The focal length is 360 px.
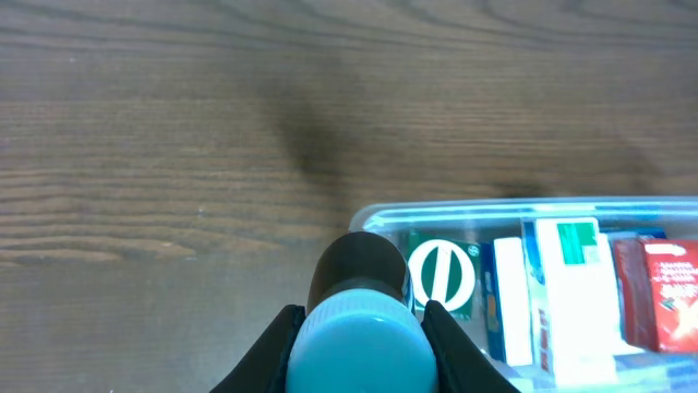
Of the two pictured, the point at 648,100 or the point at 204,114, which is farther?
the point at 648,100

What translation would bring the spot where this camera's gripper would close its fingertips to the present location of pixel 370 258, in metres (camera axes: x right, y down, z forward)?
(0.006, -0.017, 0.005)

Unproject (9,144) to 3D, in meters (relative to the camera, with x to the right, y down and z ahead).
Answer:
(-0.292, -0.045, 0.299)

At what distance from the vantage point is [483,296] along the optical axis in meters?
0.31

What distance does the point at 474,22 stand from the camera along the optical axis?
0.37 metres

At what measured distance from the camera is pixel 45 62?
315mm

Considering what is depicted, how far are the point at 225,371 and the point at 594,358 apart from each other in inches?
11.15

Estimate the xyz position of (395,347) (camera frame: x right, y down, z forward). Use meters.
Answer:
(0.008, 0.028, 0.066)

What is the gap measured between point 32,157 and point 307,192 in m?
0.23

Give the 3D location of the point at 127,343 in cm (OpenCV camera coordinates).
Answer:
(-18.0, 11.6, 28.0)

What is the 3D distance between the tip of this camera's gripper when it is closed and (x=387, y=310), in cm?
2.9

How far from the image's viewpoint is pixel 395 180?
331 millimetres

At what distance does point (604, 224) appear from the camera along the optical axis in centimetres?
31.3

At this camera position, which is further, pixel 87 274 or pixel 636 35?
pixel 636 35

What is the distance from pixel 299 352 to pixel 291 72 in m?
0.31

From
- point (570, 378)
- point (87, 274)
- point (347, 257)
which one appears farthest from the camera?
point (87, 274)

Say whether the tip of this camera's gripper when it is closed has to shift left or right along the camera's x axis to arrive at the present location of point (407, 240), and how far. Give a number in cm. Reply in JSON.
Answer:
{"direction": "right", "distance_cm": 4.7}

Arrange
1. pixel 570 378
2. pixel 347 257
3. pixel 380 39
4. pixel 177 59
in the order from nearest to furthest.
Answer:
pixel 347 257 → pixel 570 378 → pixel 177 59 → pixel 380 39

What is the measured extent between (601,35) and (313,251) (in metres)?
0.39

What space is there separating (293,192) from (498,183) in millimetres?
196

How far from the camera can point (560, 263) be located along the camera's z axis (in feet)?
0.88

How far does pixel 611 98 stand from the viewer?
0.38 meters

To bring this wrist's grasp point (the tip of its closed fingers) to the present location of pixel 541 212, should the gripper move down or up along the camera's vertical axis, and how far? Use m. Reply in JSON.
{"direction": "up", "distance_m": 0.022}

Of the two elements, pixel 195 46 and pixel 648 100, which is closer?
pixel 195 46

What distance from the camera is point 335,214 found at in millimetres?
318

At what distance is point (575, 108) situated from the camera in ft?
1.21

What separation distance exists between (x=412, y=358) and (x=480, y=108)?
33.5cm
